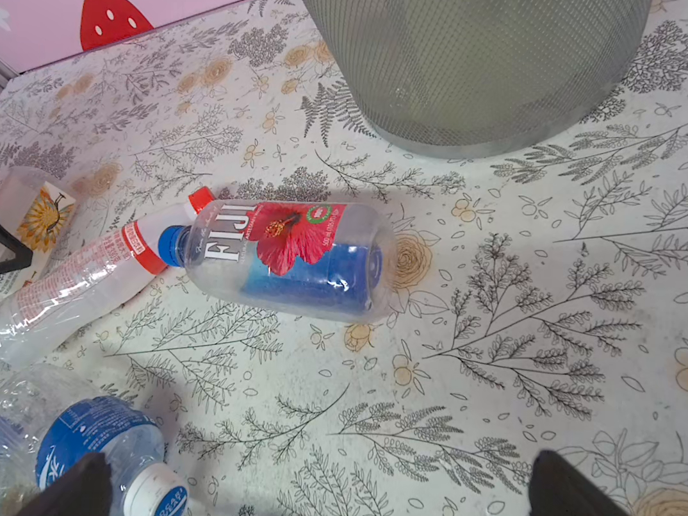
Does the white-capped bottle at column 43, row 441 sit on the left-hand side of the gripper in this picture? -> yes
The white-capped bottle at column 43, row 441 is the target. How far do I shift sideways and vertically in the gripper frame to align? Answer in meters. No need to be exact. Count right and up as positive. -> -0.17, -0.14
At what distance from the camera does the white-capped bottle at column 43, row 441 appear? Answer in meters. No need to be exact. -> 0.27
